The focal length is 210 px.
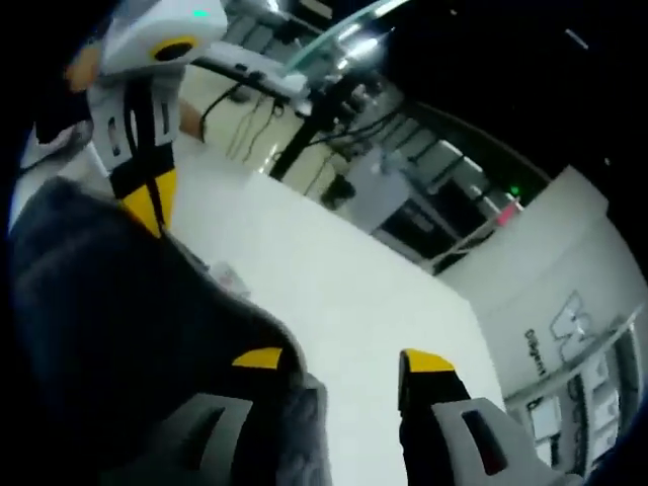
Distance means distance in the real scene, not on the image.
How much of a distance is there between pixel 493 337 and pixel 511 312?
0.32 meters

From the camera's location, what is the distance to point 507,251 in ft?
5.88

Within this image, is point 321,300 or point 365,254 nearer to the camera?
point 321,300

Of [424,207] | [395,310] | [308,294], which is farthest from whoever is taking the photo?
[424,207]

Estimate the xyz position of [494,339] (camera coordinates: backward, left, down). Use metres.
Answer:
(-1.625, -1.613, 0.912)

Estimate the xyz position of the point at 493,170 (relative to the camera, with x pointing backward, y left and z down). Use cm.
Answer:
(-260.5, -251.7, -129.5)

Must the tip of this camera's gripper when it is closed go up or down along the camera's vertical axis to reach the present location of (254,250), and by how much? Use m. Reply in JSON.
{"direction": "up", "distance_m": 0.056}

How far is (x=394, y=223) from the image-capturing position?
6.686ft

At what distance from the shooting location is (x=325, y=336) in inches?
7.94

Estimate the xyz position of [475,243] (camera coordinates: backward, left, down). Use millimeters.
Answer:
(-2128, -1605, -86)

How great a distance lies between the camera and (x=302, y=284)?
226 millimetres

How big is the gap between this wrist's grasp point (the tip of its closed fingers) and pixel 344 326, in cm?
10.4

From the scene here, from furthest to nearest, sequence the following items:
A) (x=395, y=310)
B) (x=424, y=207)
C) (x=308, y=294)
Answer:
(x=424, y=207) > (x=395, y=310) > (x=308, y=294)

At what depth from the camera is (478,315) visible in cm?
187.6

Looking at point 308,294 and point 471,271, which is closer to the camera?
point 308,294

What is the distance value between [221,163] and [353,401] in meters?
0.33

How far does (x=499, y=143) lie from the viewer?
2.51 m

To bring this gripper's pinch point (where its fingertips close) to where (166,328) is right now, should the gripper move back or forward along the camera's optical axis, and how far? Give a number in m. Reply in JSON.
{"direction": "back", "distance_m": 0.022}

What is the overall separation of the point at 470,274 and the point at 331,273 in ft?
7.84

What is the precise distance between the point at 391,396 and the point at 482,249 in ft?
8.05

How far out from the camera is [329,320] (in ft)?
0.72

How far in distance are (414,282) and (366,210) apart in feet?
5.88

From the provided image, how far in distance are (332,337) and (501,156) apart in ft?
12.75

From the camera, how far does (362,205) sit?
2.19m

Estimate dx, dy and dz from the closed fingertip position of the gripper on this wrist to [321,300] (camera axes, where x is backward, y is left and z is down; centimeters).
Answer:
(-10.2, 2.8, -0.2)

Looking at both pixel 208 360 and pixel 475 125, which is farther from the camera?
pixel 475 125

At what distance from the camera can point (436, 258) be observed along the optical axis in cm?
240.4
